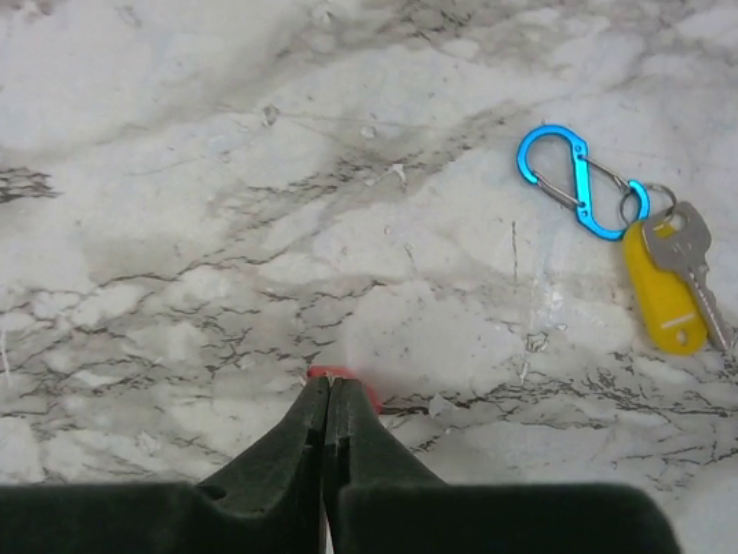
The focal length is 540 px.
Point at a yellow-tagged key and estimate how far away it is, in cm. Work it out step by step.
Pixel: (672, 314)
Edge pixels: (633, 223), (687, 355)
Size in pixels = √((687 − 633)² + (355 − 223)²) = 143 px
Actual size ≈ 4.9 cm
Distance from the camera = focal length × actual size ÷ size in pixels = 540 × 4.9 ÷ 143 = 18.5 cm
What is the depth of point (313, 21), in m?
0.22
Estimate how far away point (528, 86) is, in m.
0.20
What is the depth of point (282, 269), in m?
0.22
